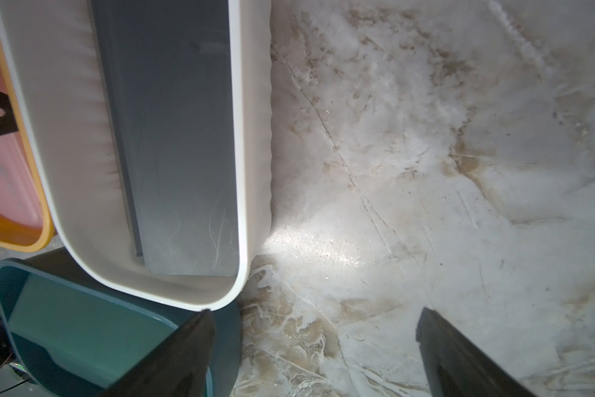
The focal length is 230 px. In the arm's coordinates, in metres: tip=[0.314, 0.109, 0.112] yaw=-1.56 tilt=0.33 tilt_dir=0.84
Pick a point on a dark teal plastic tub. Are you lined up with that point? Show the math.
Dark teal plastic tub: at (63, 314)
Where the gripper would land: (348, 229)
Offset right in the image ≈ -0.252 m
Offset up in the image ≈ -0.080 m
Image right, in the arm's axes = (cos(yaw), sin(yaw)) = (cos(-1.56), sin(-1.56)) = (0.011, -1.000)
Image up, in the arm's axes = (-sin(yaw), cos(yaw)) = (1.000, 0.011)
Move = offset right * image right + offset up * image up = -0.252 * (0.011, -1.000) + (-0.080) * (1.000, 0.011) = (-0.083, 0.251) m
New position = tip + move = (0.314, 0.109) + (-0.083, 0.251) = (0.231, 0.360) m
Length of the move = sqrt((-0.083)^2 + 0.251^2) = 0.264 m
Lined up (within 0.02 m)? 0.264 >= 0.02, so no
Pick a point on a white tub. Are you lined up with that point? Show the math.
White tub: at (63, 127)
Where the gripper would land: (348, 229)
Offset right in the image ≈ -0.205 m
Offset up in the image ≈ 0.075 m
Image right, in the arm's axes = (cos(yaw), sin(yaw)) = (cos(-1.56), sin(-1.56)) = (0.011, -1.000)
Image up, in the arm's axes = (-sin(yaw), cos(yaw)) = (1.000, 0.011)
Move = offset right * image right + offset up * image up = -0.205 * (0.011, -1.000) + 0.075 * (1.000, 0.011) = (0.073, 0.206) m
New position = tip + move = (0.314, 0.109) + (0.073, 0.206) = (0.387, 0.315) m
Length of the move = sqrt(0.073^2 + 0.206^2) = 0.219 m
Lined up (within 0.02 m)? 0.219 >= 0.02, so no
